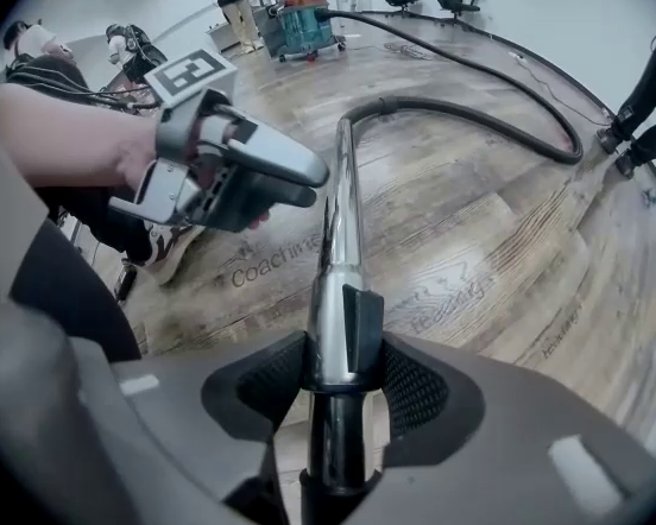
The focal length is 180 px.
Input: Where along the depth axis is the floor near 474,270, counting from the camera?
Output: Somewhere near 25.1 centimetres.
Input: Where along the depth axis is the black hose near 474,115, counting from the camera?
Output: Somewhere near 31.6 centimetres.
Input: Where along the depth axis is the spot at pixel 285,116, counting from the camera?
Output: Somewhere near 46.9 centimetres.
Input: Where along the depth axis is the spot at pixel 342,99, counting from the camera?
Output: Somewhere near 45.4 centimetres.
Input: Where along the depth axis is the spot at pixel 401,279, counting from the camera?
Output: Somewhere near 27.6 centimetres.
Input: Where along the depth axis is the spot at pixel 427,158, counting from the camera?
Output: Somewhere near 32.7 centimetres.
